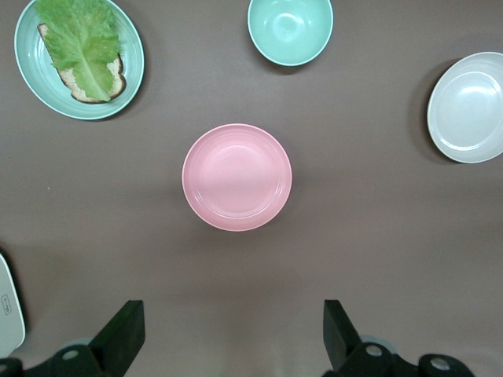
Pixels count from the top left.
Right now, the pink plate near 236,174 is 16.4in from the gripper tips.
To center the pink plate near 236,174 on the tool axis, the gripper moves 0.9in left and 2.3in up.
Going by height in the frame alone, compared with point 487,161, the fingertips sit lower.
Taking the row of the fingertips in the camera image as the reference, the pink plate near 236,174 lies above it.
